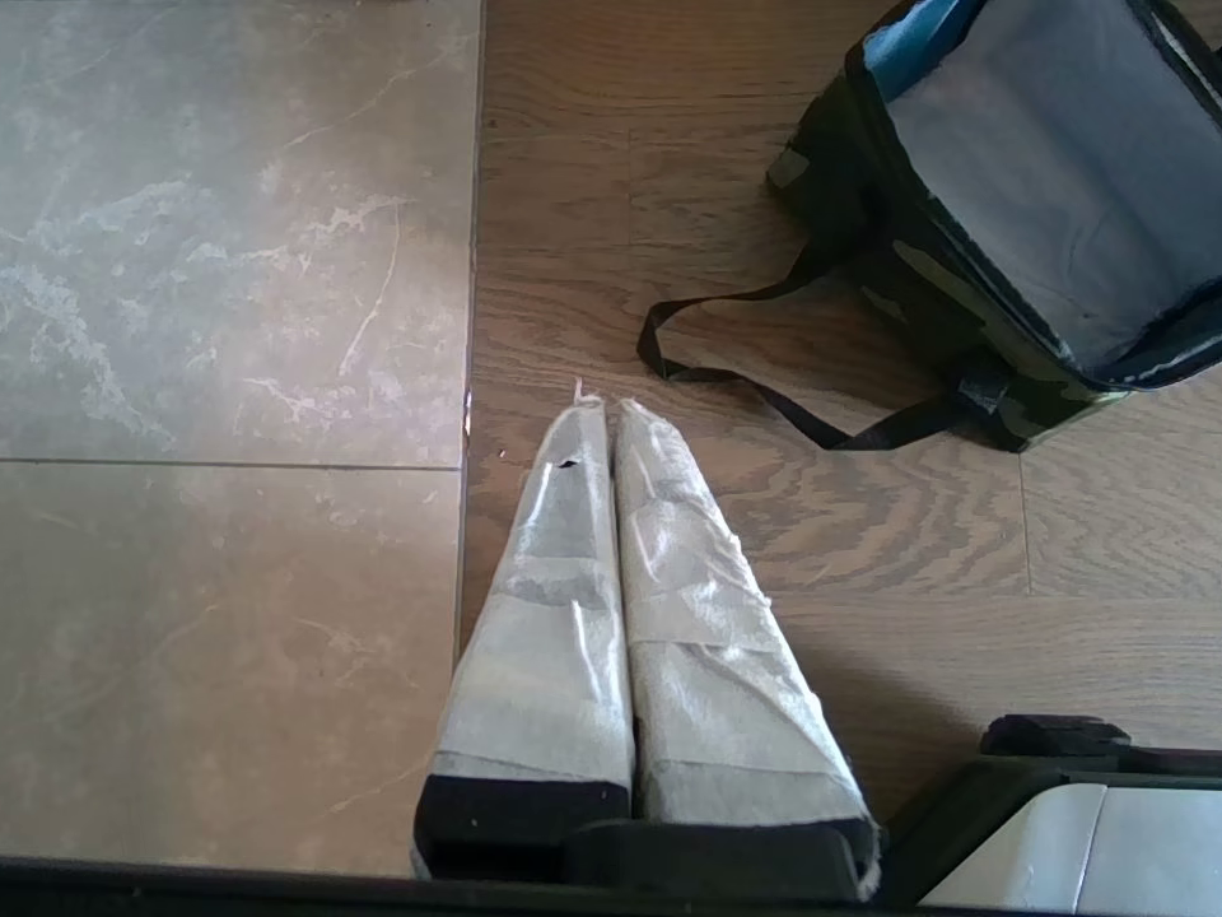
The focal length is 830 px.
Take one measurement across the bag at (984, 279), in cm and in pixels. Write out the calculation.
Actual size ≈ 26.8 cm
Opposite edges: (831, 84), (1089, 411)
Apparent size = sqrt((1089 - 831)^2 + (411 - 84)^2) = 417 px
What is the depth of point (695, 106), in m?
0.717
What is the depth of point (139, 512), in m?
0.664
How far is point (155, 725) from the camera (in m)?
0.631
